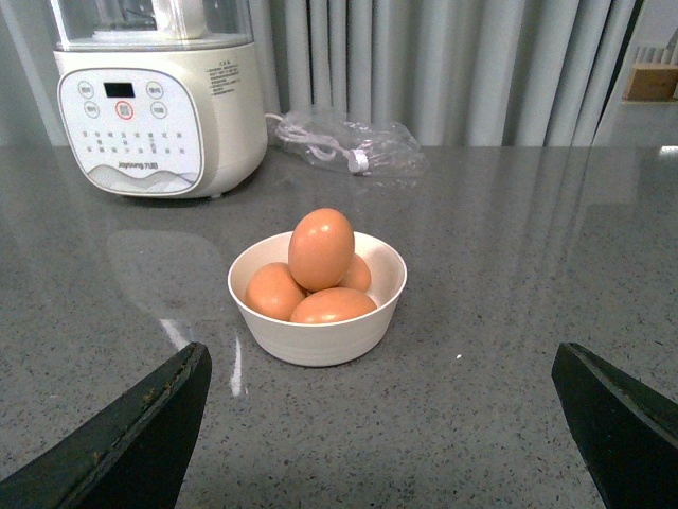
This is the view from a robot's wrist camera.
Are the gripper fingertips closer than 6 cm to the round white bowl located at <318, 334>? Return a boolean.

false

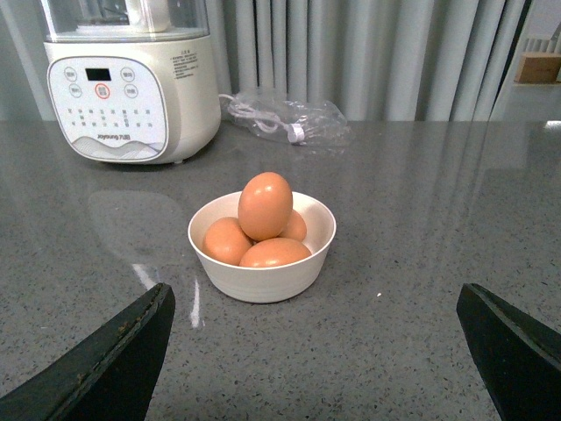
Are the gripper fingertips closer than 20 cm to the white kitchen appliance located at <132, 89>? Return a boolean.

false

